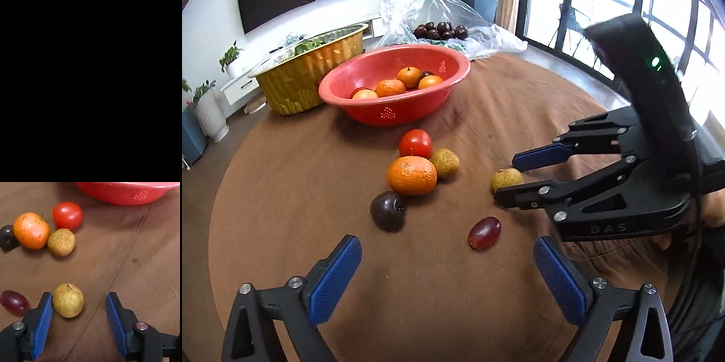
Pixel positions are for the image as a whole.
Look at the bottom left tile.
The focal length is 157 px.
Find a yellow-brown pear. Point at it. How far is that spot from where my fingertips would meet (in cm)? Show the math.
Where the fingertips would meet: at (81, 300), depth ≈ 12.9 cm
Yellow-brown pear: at (61, 241), depth ≈ 13.9 cm
Ahead = object depth - fingertip depth = 13.9 - 12.9 = 1.0 cm
Right of the fingertips ≈ -1.7 cm
Down from the fingertips ≈ -5.0 cm
Straight-line distance = sqrt(ahead^2 + right^2 + down^2) = sqrt(1.0^2 + (-1.7)^2 + (-5.0)^2) = 5.4 cm
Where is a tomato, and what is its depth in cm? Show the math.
Position in the image: (67, 215)
Edge pixels: (52, 216), (83, 216)
Apparent size = 83 - 52 = 31 px
Real size ≈ 3.2 cm
Distance = focal length * real size / apparent size = 157 * 3.2 / 31 = 16.2 cm
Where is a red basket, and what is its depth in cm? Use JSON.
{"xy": [176, 182], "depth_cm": 12.6}
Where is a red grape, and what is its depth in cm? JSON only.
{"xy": [14, 302], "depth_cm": 11.7}
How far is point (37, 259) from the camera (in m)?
0.155
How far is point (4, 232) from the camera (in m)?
0.152
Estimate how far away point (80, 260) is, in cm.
15.0
